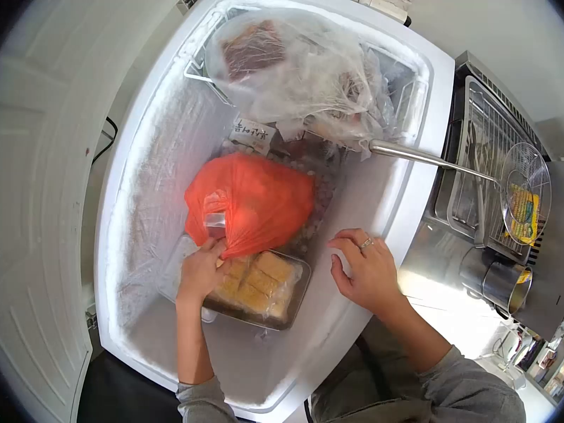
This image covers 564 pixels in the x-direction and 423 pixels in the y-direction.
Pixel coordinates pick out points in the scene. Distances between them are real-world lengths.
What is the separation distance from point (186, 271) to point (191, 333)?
0.372 feet

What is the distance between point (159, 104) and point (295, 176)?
32.6 cm

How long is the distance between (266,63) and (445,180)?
0.365 meters

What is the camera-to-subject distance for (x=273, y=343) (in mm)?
556

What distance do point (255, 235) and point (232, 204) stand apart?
8.3 centimetres

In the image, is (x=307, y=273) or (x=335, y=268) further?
(x=307, y=273)

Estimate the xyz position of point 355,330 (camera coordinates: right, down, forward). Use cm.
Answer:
(12.2, 20.0, 30.7)

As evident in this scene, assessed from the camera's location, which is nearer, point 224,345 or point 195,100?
point 195,100

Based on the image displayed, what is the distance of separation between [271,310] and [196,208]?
304mm

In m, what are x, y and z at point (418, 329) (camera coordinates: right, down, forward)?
(0.217, 0.192, 0.258)

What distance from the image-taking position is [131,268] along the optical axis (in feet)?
1.207

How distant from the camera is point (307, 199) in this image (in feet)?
1.679

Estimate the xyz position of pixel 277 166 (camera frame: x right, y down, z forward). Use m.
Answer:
(-0.011, -0.101, 0.477)

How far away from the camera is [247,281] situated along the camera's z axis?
19.05 inches

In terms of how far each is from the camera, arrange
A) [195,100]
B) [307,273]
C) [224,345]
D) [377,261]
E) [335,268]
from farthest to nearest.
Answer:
[224,345]
[307,273]
[195,100]
[335,268]
[377,261]

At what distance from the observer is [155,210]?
418 mm

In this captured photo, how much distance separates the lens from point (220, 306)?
1.651 ft

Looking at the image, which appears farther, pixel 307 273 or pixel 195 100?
pixel 307 273

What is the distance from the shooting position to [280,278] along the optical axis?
499 millimetres

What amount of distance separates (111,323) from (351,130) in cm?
61.8

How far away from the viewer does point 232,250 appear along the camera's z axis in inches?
16.77

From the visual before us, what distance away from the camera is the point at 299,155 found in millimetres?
738

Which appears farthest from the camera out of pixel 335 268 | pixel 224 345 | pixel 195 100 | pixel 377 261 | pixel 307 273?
pixel 224 345
